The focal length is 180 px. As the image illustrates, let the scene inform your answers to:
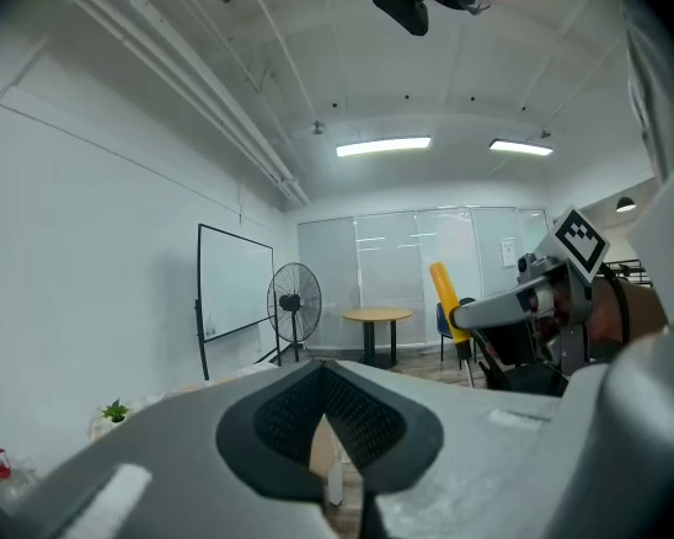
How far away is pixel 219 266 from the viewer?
1343mm

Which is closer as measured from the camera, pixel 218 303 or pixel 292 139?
pixel 218 303

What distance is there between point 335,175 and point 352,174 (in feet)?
1.066

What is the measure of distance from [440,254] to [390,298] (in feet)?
3.728

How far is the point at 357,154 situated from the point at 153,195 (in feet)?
10.953

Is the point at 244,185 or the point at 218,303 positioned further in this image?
the point at 244,185

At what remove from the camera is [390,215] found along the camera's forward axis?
123.10 inches

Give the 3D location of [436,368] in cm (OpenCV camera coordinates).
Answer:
(130.2, 127.3, 212.4)

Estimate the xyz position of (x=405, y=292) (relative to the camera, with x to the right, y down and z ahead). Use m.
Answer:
(1.133, 0.375, 3.005)

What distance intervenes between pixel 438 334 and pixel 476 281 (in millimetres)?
1112

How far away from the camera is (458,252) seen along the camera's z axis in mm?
2907

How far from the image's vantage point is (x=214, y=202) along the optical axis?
65.21 inches

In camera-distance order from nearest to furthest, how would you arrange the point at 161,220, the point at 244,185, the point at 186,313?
1. the point at 161,220
2. the point at 186,313
3. the point at 244,185

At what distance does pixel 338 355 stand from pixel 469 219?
127.07 inches

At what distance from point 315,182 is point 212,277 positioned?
278.0 cm

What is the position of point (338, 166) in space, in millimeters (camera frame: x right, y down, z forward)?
(62, -1968, 3294)

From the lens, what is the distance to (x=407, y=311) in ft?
8.008

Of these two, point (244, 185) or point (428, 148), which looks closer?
point (244, 185)

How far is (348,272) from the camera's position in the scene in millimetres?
3173

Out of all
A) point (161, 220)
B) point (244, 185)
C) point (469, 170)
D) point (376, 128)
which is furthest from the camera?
point (469, 170)

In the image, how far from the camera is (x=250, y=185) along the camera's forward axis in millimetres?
2356

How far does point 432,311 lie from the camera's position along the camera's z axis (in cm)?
290.4

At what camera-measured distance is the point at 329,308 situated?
3.179 metres
